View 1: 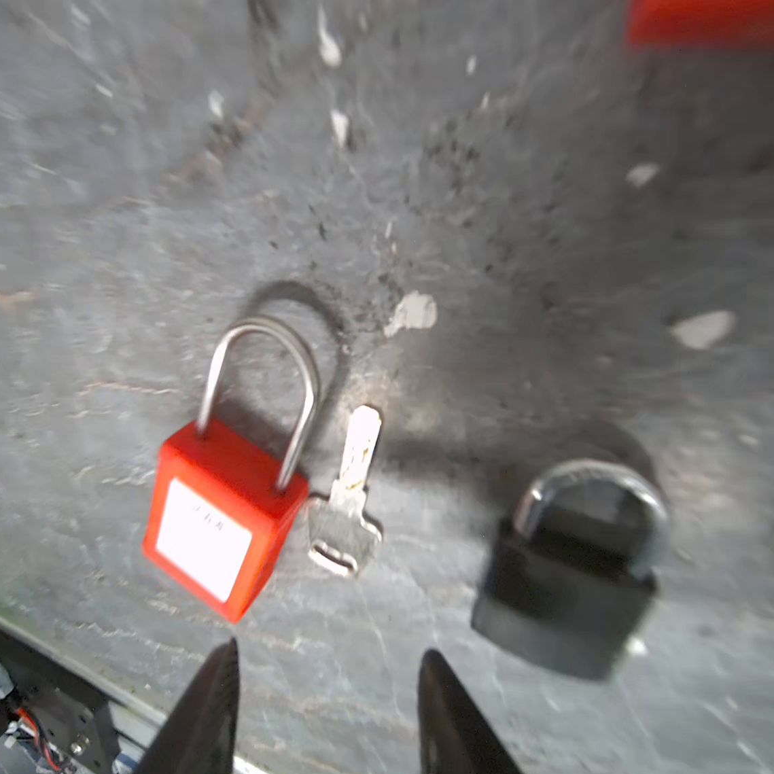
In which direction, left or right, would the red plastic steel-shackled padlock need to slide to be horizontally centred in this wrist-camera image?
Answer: right
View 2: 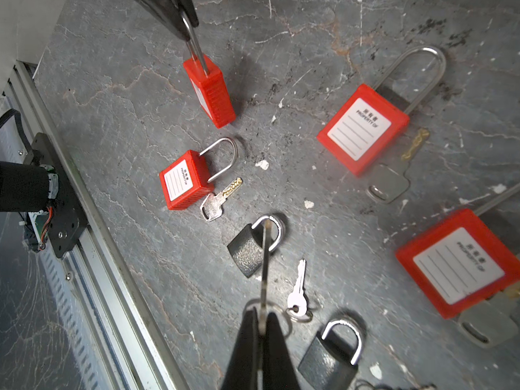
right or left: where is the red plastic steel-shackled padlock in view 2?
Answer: right
